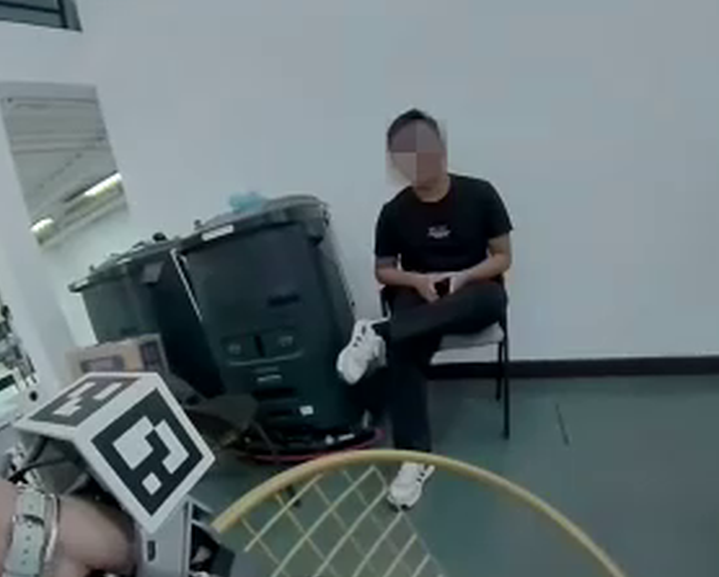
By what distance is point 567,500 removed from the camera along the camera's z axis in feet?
3.528

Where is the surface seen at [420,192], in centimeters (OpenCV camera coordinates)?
(23.4, -37.0, 154.3)

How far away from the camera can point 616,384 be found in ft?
5.749

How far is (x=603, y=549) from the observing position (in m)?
0.854

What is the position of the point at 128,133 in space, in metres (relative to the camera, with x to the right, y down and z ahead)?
(-1.499, -1.115, 2.383)

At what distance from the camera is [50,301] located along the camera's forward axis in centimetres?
181.5

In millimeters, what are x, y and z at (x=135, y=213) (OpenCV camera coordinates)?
(-1526, -584, 2516)

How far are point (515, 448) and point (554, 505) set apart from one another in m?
0.347

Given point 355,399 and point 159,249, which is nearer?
point 355,399

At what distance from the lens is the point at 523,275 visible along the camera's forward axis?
75.21 inches

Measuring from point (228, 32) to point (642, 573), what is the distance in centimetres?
288.6

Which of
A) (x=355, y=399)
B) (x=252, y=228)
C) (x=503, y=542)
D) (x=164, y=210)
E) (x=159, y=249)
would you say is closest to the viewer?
(x=503, y=542)

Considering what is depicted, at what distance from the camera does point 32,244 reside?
1.786 meters

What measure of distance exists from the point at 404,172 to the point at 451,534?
1268 millimetres

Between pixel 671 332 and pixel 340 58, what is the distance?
6.814 feet

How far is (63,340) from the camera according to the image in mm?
1827

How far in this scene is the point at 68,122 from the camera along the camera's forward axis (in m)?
2.974

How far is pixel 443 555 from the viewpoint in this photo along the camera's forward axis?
949 millimetres

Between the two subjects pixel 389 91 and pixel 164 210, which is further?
pixel 164 210

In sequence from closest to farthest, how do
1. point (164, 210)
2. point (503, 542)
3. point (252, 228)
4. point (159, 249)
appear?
point (503, 542) → point (252, 228) → point (159, 249) → point (164, 210)

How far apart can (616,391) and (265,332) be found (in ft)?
5.360

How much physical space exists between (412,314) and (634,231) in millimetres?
1233
